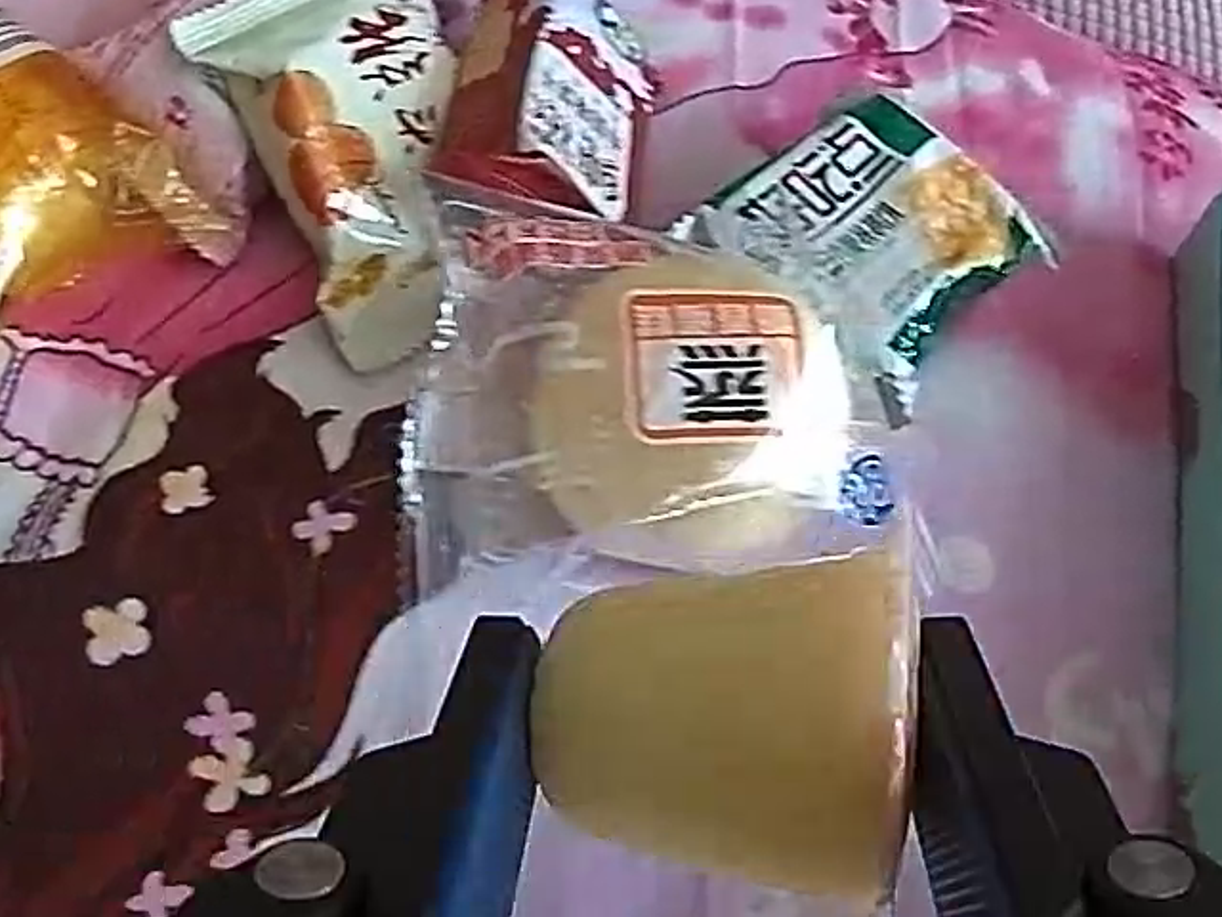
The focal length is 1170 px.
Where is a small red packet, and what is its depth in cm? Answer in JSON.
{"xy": [548, 109], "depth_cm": 23.5}
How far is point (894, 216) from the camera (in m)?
0.255
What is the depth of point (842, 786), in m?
0.099
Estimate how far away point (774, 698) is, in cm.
10.2
